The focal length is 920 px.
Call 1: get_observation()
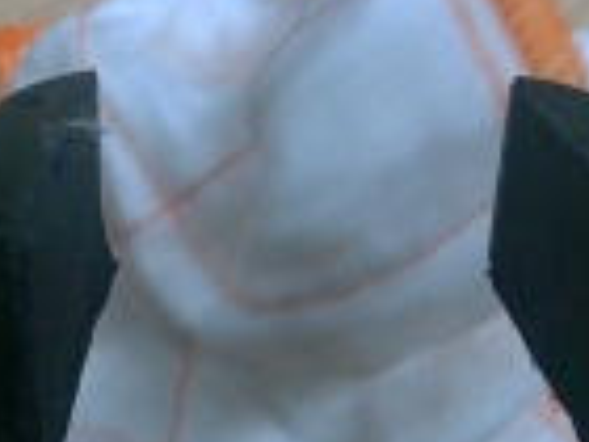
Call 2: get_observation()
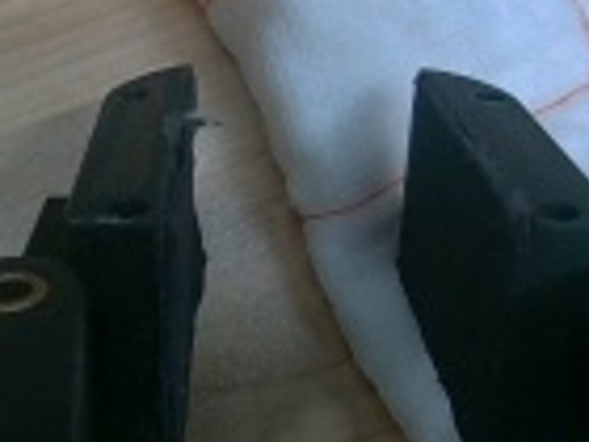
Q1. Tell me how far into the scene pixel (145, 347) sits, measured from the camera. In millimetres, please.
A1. 75 mm

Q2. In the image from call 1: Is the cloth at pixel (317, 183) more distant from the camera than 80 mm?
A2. yep

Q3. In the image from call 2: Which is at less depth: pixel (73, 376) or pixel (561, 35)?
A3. pixel (73, 376)

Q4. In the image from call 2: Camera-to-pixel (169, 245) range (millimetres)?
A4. 76 mm

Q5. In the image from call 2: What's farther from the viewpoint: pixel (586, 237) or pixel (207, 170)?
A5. pixel (207, 170)

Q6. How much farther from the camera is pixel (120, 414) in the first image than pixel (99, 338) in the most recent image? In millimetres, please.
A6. 103 mm

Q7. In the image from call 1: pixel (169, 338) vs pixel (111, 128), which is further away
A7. pixel (169, 338)

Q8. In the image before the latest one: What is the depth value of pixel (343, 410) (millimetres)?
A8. 177 mm

